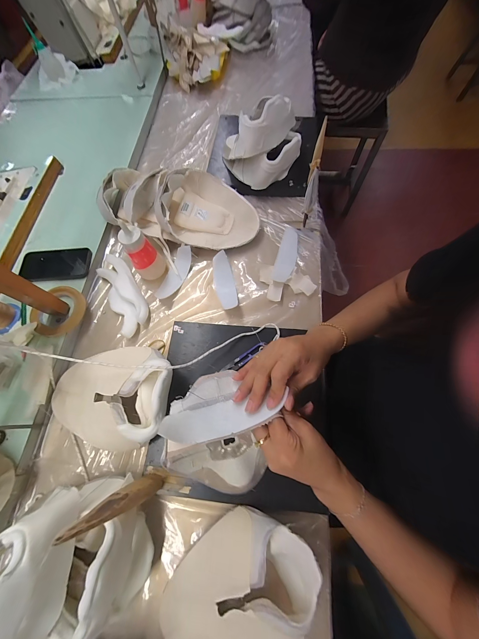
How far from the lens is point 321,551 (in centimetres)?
38.3

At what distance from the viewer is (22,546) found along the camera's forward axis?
26.9cm

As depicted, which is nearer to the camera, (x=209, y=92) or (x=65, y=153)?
(x=209, y=92)

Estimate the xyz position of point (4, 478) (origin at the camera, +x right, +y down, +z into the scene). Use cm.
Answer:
(-39.2, 26.5, 40.2)

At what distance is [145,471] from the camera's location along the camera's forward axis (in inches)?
16.17

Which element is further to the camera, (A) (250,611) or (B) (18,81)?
(B) (18,81)

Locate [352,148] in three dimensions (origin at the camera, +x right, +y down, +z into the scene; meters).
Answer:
(0.763, -1.160, 1.634)

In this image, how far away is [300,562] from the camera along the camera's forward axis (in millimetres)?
341

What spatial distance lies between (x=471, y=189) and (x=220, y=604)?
2.247 m

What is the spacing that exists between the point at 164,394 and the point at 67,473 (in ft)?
0.843

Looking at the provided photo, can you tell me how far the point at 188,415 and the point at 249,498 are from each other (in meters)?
0.221

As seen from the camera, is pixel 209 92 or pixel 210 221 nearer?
pixel 210 221

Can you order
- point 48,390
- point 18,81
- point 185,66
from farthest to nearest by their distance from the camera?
point 18,81 → point 185,66 → point 48,390

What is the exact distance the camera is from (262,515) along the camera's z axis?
1.183ft

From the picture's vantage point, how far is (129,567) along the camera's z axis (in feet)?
1.141

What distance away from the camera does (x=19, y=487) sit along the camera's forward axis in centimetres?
40.5

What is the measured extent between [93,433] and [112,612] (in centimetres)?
23.9

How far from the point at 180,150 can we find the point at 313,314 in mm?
659

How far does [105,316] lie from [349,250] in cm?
130.5

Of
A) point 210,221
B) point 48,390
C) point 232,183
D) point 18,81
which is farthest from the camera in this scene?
point 18,81

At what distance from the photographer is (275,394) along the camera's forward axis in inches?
10.85

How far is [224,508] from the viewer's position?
40.5cm

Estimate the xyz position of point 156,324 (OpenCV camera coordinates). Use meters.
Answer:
(-0.182, 0.012, 0.528)
